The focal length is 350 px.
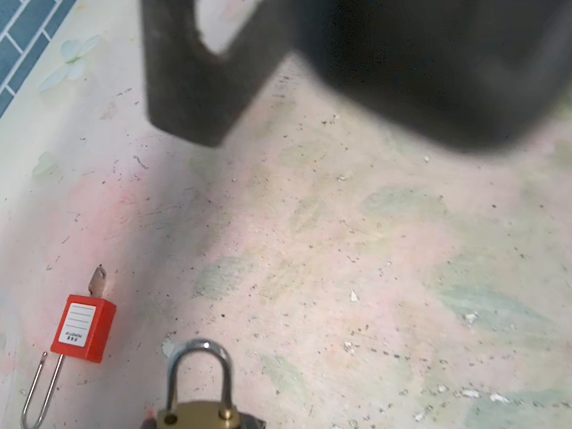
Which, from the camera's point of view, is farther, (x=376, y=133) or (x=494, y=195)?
(x=376, y=133)

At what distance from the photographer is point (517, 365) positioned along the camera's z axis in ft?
0.733

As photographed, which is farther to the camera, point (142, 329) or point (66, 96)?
point (66, 96)

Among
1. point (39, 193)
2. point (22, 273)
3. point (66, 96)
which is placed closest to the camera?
point (22, 273)

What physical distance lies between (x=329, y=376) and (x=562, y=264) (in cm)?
14.5

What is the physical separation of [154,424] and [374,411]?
169 mm

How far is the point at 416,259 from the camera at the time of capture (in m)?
0.259

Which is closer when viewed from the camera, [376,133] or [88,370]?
[88,370]

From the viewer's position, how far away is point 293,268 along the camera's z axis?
26.7 centimetres

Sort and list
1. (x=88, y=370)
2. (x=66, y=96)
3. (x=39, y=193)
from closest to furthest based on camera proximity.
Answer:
1. (x=88, y=370)
2. (x=39, y=193)
3. (x=66, y=96)

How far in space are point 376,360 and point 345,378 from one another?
0.021 m

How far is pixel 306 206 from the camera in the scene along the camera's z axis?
0.951 ft

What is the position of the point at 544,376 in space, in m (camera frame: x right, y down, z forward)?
(0.129, 0.079, 0.220)

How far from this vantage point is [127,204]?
32.4cm

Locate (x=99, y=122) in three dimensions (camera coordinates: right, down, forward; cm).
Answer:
(-23.0, -10.6, 39.3)

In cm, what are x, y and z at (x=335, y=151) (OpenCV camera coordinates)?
(3.6, -4.7, 31.1)

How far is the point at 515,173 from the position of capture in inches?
10.98

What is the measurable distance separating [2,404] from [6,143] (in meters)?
0.335

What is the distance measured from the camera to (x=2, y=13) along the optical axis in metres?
0.468

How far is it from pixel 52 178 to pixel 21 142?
0.108 metres

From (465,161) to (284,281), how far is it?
150 mm

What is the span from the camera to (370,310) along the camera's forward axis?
0.806 ft

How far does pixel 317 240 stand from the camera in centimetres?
27.4
